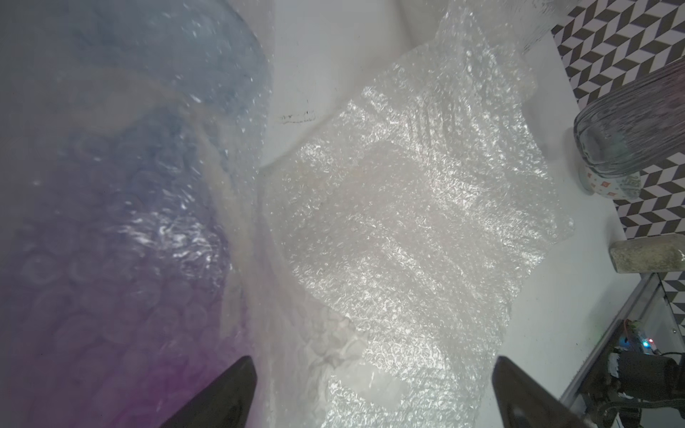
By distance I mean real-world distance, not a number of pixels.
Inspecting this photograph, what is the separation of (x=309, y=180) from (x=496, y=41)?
21.5 cm

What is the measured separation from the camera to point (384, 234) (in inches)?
9.51

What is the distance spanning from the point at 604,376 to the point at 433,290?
34.0 centimetres

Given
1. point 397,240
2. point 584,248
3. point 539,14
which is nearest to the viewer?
point 397,240

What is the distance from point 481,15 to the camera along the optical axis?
22.6 centimetres

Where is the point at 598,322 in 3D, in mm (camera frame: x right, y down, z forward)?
(413, 161, 399)

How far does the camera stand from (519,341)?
31.1 centimetres

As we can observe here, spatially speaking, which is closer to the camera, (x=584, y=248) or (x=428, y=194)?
(x=428, y=194)

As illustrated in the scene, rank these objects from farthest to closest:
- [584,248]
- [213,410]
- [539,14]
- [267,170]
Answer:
[584,248] > [539,14] > [267,170] > [213,410]

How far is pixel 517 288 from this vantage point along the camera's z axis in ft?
1.058

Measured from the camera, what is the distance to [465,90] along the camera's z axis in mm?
250

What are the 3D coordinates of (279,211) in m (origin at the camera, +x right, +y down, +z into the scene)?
(-0.060, -0.006, 0.203)

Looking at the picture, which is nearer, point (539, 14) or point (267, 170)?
point (267, 170)

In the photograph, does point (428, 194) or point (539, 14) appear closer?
point (428, 194)

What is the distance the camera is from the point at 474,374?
0.269m

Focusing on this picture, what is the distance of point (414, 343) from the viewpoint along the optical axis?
0.783 ft

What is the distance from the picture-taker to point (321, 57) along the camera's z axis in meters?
0.243

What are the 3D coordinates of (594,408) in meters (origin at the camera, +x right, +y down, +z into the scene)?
(0.344, 0.249, 0.336)

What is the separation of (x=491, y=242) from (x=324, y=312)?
0.767ft

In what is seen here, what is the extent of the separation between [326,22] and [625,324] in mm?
658

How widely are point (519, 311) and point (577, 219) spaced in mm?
238

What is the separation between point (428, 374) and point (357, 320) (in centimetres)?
9.6

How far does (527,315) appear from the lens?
1.069 ft
